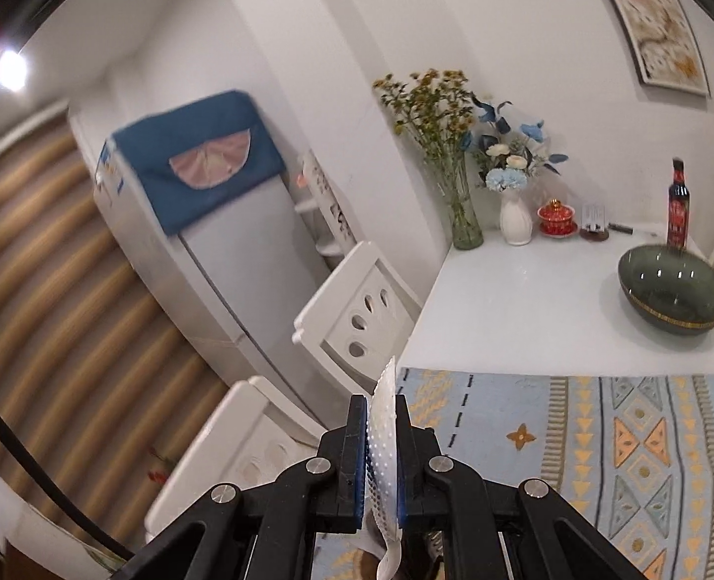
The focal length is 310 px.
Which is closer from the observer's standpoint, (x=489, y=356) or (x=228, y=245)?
(x=489, y=356)

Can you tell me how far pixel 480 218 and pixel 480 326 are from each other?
42.5cm

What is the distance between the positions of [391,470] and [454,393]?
1.425 feet

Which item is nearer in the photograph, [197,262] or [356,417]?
[356,417]

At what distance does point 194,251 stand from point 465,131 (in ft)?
2.700

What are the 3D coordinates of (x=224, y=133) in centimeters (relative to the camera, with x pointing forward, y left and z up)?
(86.0, 43.9, 53.4)

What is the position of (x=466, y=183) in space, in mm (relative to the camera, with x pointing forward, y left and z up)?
(790, -303, 307)

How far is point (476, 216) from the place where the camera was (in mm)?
860

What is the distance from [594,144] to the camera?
0.569 m

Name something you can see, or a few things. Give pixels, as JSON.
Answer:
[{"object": "sauce bottle", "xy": [678, 209]}, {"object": "dark green bowl", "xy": [674, 293]}]

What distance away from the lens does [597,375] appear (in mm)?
364

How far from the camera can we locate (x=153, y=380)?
1170mm

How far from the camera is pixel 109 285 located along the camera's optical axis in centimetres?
104.4

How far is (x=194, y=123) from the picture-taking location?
0.770m

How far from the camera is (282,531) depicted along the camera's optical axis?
4.7cm

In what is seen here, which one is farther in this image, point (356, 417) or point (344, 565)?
point (344, 565)

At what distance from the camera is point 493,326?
563mm

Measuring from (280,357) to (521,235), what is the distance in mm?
888
